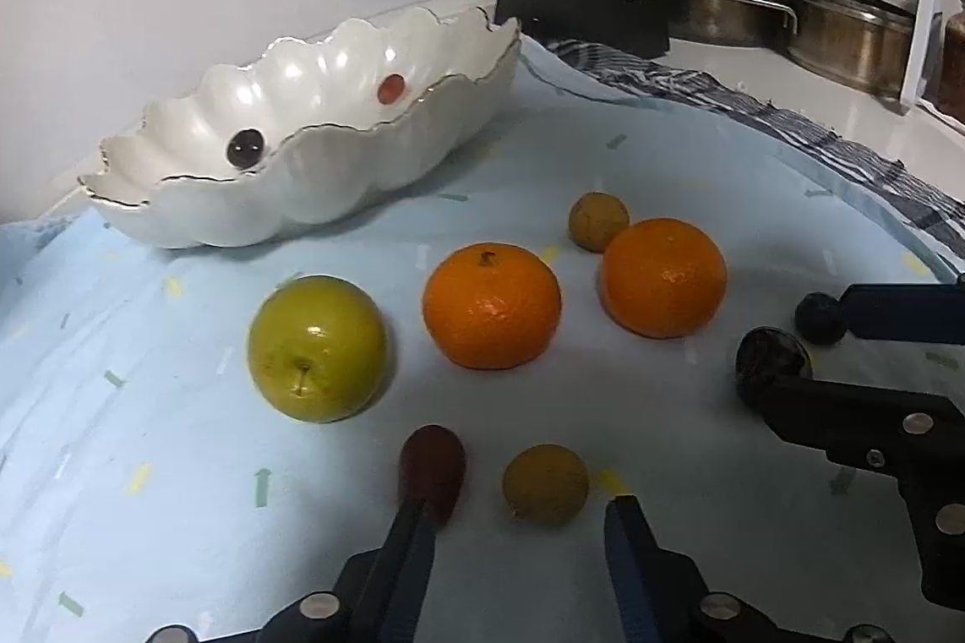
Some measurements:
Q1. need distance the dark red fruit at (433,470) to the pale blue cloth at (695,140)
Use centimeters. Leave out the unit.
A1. 23.4

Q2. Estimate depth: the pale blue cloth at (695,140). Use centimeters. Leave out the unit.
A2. 26.0

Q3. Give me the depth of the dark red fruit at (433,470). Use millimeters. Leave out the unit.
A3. 141

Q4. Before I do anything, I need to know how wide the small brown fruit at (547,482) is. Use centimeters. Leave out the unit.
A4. 2.4

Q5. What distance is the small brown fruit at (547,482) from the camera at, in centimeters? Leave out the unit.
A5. 13.3

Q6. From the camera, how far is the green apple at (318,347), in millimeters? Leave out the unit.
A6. 145

